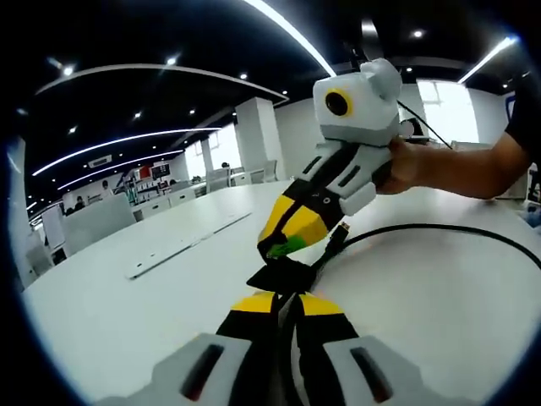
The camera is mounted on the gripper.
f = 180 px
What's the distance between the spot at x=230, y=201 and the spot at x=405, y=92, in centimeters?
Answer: Somewhere around 511.5 cm.
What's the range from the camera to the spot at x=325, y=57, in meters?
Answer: Somewhere near 2.179 m.
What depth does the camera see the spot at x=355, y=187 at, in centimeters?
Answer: I'd say 12.9 cm.
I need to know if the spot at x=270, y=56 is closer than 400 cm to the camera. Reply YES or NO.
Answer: YES
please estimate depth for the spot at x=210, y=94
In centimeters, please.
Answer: Estimated at 322.2 cm.
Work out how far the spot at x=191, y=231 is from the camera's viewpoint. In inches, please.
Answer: I'd estimate 14.1 in.
